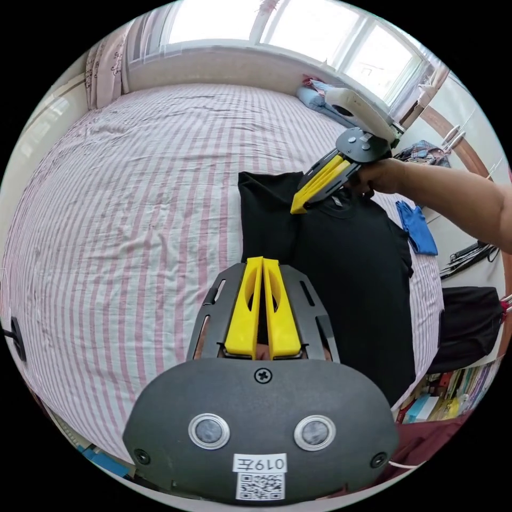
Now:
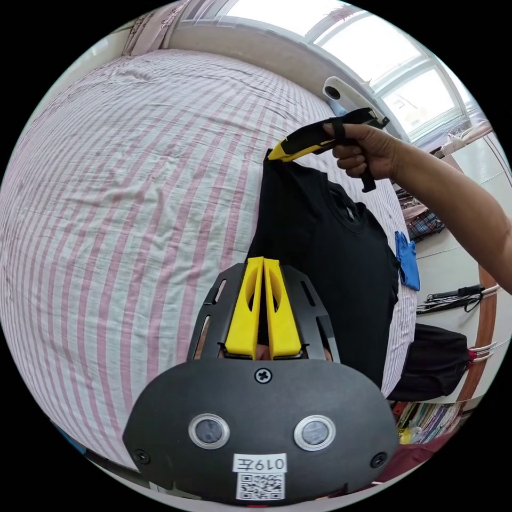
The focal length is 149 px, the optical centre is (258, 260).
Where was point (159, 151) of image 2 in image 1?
[152, 202]
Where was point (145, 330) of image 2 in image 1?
[172, 343]
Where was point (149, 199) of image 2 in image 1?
[154, 244]
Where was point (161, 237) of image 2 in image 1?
[171, 271]
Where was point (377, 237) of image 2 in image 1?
[373, 214]
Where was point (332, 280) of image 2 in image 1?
[327, 272]
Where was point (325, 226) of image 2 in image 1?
[310, 223]
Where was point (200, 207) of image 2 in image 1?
[195, 240]
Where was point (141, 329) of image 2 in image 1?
[169, 343]
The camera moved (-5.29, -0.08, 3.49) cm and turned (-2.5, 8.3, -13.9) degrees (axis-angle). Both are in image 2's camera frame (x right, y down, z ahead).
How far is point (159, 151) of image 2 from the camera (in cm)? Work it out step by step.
Same point in image 1: (152, 202)
Lens distortion: too large to triangulate
Depth by eye ≈ 18.8 cm
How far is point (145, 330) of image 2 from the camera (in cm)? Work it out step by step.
Same point in image 1: (172, 343)
Lens distortion: too large to triangulate
Depth by eye ≈ 13.8 cm
